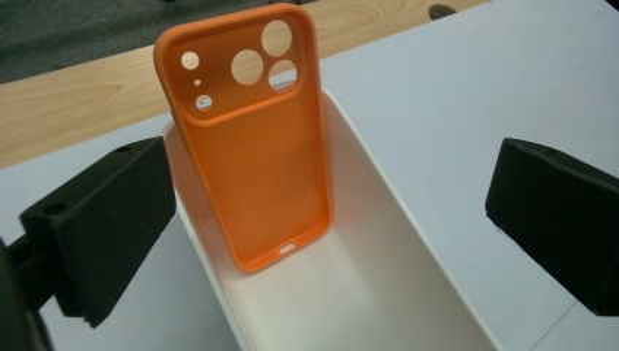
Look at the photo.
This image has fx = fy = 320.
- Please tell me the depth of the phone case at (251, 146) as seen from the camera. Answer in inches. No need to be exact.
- Its depth is about 7 inches.
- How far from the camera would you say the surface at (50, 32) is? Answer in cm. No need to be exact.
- Approximately 103 centimeters.
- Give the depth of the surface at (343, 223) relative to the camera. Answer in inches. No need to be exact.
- I'd estimate 9 inches.
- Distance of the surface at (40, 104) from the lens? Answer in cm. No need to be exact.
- That's 26 centimeters.
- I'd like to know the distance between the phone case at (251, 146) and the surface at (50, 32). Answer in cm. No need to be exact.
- It comes to 127 centimeters.
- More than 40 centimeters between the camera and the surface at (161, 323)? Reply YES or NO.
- NO
